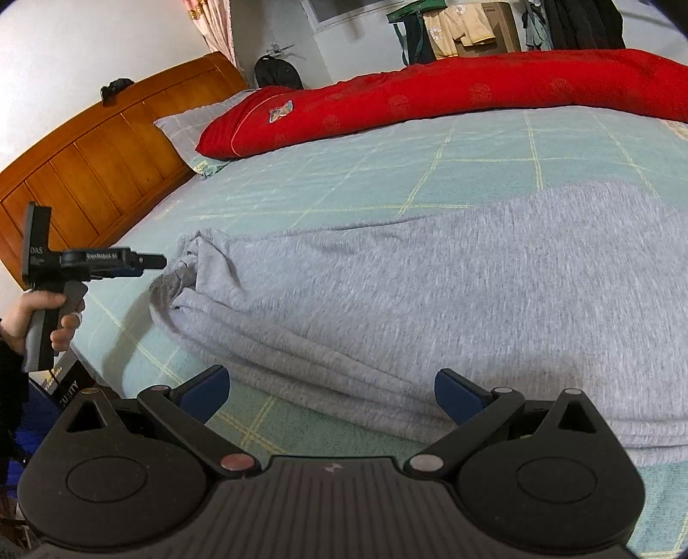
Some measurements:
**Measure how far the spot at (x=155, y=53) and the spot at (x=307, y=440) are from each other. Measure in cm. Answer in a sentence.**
The distance separating the spot at (x=155, y=53) and the spot at (x=307, y=440) is roughly 175.7 cm.

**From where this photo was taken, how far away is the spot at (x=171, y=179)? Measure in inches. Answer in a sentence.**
The z-distance from the camera to the spot at (x=171, y=179) is 46.3 in.

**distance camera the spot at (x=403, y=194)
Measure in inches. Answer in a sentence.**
Along the camera's viewing axis, the spot at (x=403, y=194) is 15.4 in out.

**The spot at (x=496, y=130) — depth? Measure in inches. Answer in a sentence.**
The distance between the lens and the spot at (x=496, y=130) is 18.5 in.

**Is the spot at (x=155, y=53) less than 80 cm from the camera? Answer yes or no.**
no

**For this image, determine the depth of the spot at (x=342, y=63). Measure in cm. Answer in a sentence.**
The distance from the camera to the spot at (x=342, y=63) is 208.1 cm.

